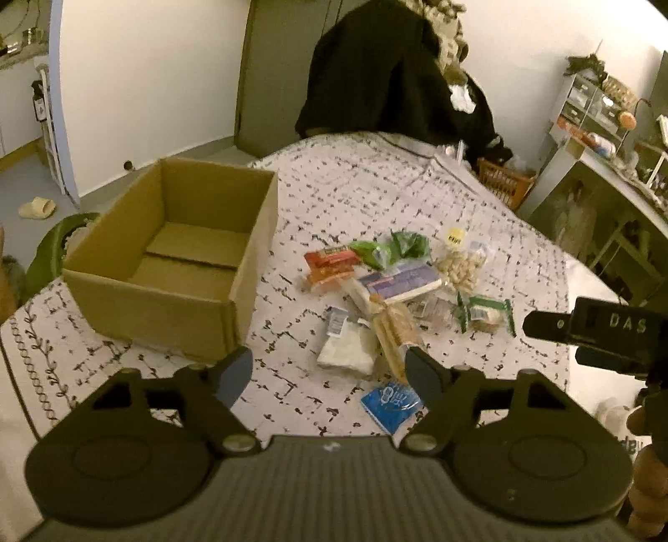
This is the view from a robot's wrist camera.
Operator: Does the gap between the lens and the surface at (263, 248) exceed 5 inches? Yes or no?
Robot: yes
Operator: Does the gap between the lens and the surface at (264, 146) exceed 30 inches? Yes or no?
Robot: yes
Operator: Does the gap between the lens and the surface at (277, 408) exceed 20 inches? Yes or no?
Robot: no
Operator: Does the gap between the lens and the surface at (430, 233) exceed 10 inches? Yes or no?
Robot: yes
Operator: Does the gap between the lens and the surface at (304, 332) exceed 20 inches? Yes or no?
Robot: no
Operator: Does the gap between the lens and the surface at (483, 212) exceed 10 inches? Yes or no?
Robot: yes
